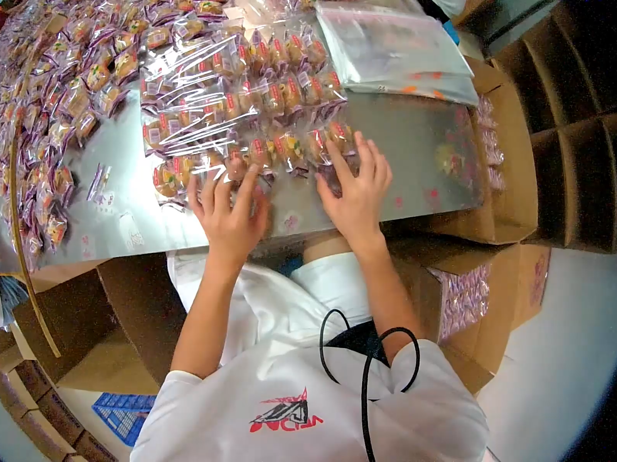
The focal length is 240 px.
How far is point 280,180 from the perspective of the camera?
0.391 meters

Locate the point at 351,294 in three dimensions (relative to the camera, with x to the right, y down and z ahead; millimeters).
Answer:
(92, 133, 483)

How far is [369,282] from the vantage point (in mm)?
383

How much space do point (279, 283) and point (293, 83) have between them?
37.7 centimetres

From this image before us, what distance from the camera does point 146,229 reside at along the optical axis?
36.2cm

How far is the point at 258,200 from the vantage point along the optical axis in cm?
34.4

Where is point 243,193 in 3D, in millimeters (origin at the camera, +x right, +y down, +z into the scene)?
(-84, -49, 296)

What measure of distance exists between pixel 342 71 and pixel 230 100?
22.1 cm

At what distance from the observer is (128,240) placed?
354 millimetres

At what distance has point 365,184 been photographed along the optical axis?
0.326m

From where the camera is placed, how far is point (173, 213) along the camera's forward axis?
372 millimetres

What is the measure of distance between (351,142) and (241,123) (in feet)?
0.554

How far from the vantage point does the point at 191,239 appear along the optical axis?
39.0 centimetres

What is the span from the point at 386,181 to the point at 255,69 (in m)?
0.274

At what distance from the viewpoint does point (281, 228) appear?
1.319 feet

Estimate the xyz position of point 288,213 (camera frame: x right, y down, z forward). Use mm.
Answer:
(-34, -30, 403)

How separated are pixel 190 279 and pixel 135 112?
370mm
